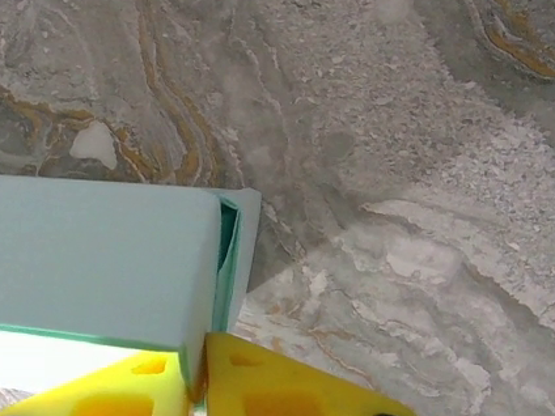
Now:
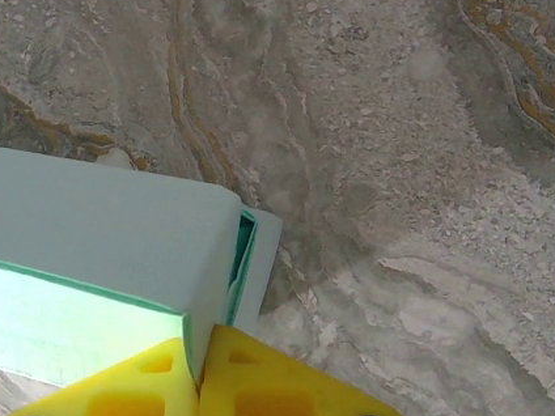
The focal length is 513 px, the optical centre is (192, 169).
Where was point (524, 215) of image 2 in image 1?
[501, 146]
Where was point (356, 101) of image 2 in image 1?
[326, 51]
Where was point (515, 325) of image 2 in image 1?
[501, 256]
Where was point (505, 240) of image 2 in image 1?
[485, 173]
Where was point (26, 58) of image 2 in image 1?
[1, 42]
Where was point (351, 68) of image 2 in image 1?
[318, 19]
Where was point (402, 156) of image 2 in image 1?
[376, 100]
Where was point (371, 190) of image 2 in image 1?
[348, 137]
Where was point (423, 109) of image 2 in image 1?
[393, 52]
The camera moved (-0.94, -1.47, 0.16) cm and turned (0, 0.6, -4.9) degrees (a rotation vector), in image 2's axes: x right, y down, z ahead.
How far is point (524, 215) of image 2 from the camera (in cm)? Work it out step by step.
In image 1: (501, 146)
Lens distortion: small
Corrected for the turn = (501, 146) rotated by (0, -0.6, 4.9) degrees = (495, 172)
Parallax in y = 172 - 215 = -43 px
Pixels from centre = 172 - 169 = 3 px
Depth = (focal length · move down - pixels from centre · move ahead) / parallax = (513 · (-1.47) - 3 · 0.16) / (-43) = (-754.11 - 0.48) / (-43) = -754.59 / (-43) = 17.5 cm
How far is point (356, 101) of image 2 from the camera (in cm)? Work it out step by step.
In image 1: (326, 51)
Lens distortion: small
Corrected for the turn = (326, 51) rotated by (0, -0.6, 4.9) degrees = (330, 63)
Parallax in y = 63 - 101 = -38 px
Pixels from centre = 63 - 169 = -106 px
Depth = (focal length · move down - pixels from centre · move ahead) / parallax = (513 · (-1.47) - (-106) · 0.16) / (-38) = (-754.11 - (-16.96)) / (-38) = -737.15 / (-38) = 19.4 cm
